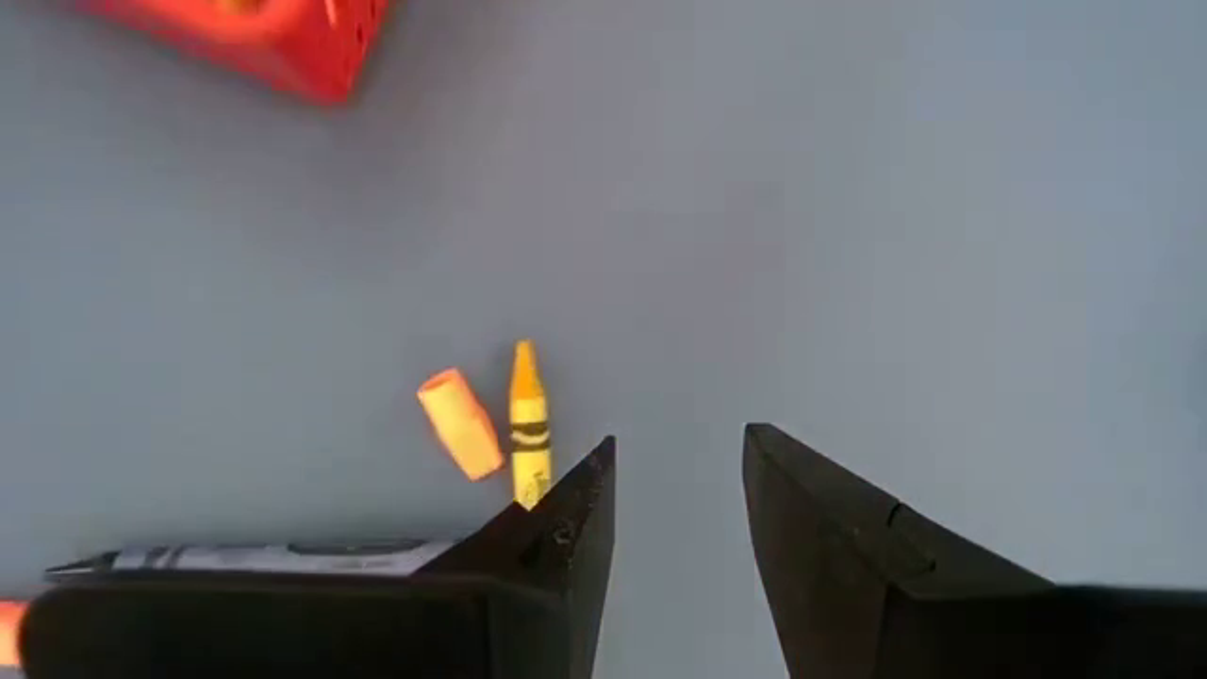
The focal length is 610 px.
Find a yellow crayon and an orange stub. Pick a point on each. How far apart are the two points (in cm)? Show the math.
Yellow crayon: pixel (529, 419), depth ≈ 14.2 cm
Orange stub: pixel (459, 423), depth ≈ 13.5 cm
Difference in the image plane ≈ 1.5 cm
Depth difference = 14.2 - 13.5 = 0.7 cm
Distance = sqrt(difference in the image plane^2 + depth difference^2) = sqrt(1.5^2 + 0.7^2) = 1.7 cm
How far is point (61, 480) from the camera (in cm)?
12.8
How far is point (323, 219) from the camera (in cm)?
14.2
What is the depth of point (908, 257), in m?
0.170
